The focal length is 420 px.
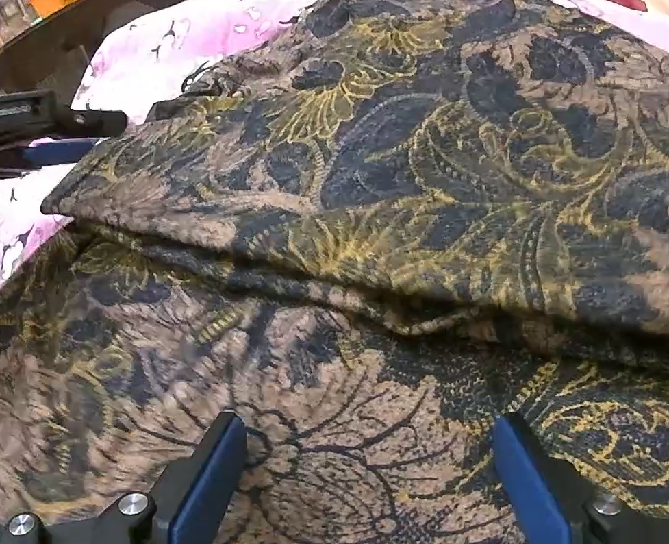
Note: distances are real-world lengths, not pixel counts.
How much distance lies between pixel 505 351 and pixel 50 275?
24.4 cm

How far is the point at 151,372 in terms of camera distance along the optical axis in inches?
5.84

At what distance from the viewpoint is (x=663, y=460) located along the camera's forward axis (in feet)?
0.251

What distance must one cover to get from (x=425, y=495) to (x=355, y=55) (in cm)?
24.9

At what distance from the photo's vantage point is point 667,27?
0.256m

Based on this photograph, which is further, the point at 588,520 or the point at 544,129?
the point at 544,129

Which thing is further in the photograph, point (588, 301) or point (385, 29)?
point (385, 29)

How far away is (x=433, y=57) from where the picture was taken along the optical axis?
0.219m

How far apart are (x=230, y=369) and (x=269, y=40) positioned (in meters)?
0.288

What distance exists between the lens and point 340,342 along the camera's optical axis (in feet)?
0.443

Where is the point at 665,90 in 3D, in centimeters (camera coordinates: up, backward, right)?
(10.1, -15.4, 16.9)

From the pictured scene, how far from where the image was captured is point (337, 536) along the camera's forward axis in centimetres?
9.6

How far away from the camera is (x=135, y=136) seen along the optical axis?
10.70 inches

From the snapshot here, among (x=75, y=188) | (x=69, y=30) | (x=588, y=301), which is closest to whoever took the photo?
(x=588, y=301)

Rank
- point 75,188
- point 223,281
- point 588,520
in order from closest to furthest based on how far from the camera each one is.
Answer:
1. point 588,520
2. point 223,281
3. point 75,188

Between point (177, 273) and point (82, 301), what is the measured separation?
0.201 ft

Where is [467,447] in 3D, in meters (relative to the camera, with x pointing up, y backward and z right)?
(-0.048, -0.104, 0.036)

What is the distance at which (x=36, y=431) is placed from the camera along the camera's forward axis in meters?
0.141

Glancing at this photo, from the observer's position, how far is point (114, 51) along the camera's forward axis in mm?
445

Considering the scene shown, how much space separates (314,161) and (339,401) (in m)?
0.122

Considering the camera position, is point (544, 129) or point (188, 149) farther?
point (188, 149)

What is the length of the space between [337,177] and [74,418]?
155 mm

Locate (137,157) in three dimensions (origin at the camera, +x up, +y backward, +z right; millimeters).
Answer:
(76, -247, -129)
